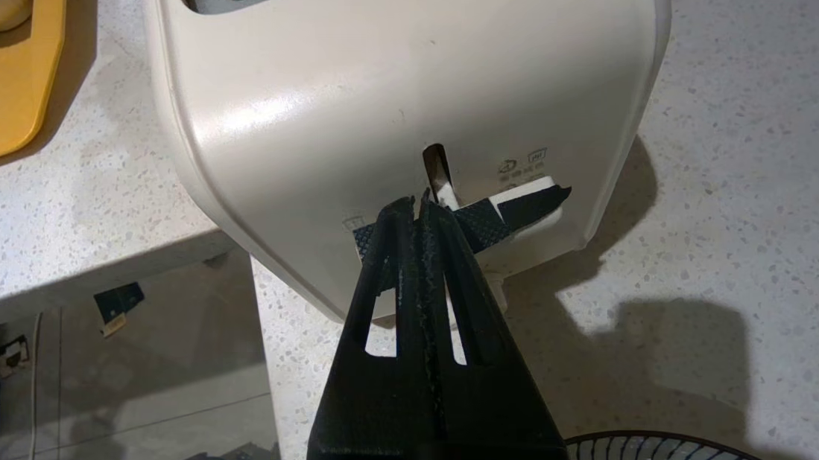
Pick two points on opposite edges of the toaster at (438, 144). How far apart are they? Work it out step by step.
Real span ~ 12.5 cm
Endpoints: (169, 144), (630, 144)
Span in pixels = 630 - 169 = 461 px
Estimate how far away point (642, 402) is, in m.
0.216
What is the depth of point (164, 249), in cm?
31.2
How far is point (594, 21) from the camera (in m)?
0.103
